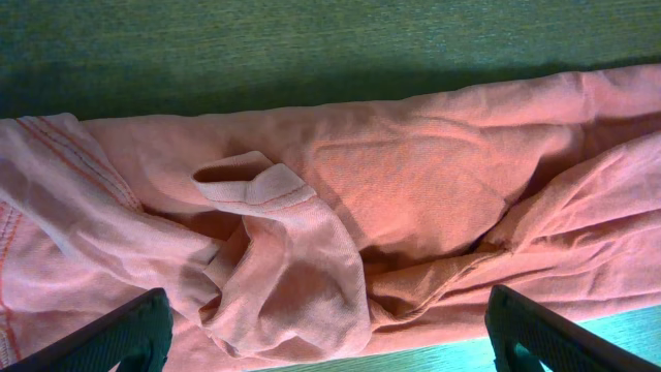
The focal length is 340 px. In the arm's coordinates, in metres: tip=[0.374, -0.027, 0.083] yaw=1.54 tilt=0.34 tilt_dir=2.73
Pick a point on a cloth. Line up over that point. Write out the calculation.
Cloth: pixel (326, 223)
Going straight down, the gripper lands at: (312, 245)
Gap right in the image ~ 0.006 m
Gap up in the image ~ 0.011 m
Image right, in the arm's axes = (cos(yaw), sin(yaw)) = (cos(1.54), sin(1.54)) = (0.031, 1.000)
Image up, in the arm's axes = (-sin(yaw), cos(yaw)) = (-1.000, 0.031)
Move = gap right * image right + gap up * image up = 0.006 * (0.031, 1.000) + 0.011 * (-1.000, 0.031) = (-0.011, 0.006) m
New position = tip + move = (0.374, -0.027) + (-0.011, 0.006) = (0.363, -0.021) m
Distance to move = sqrt((-0.011)**2 + 0.006**2) = 0.013 m
Lined up before the move (within 0.02 m)? 0.013 < 0.02, so yes
